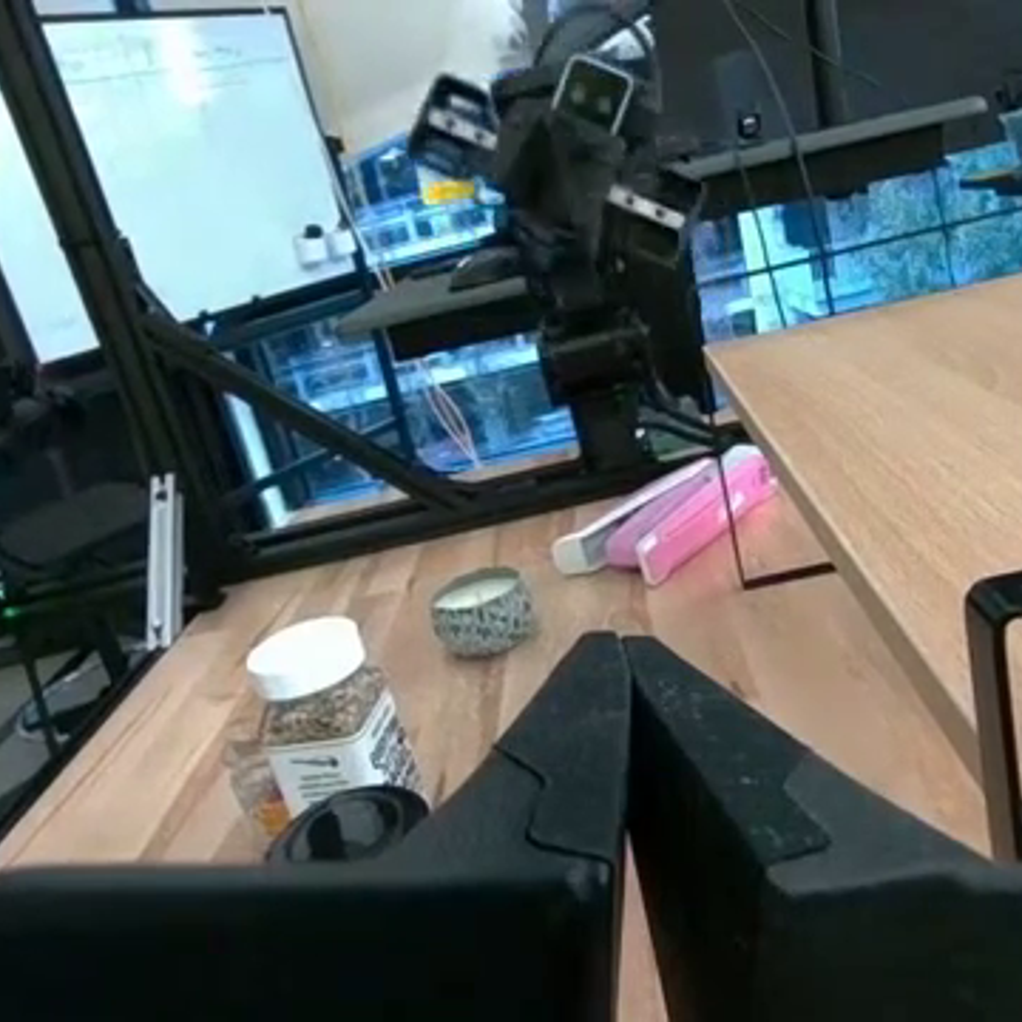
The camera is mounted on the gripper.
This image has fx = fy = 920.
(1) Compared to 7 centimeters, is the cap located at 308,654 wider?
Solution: no
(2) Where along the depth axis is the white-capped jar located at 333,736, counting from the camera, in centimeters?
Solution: 34.8 centimeters
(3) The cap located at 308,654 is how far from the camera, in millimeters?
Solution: 352 millimeters
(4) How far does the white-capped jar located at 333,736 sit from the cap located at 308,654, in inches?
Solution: 1.3 inches
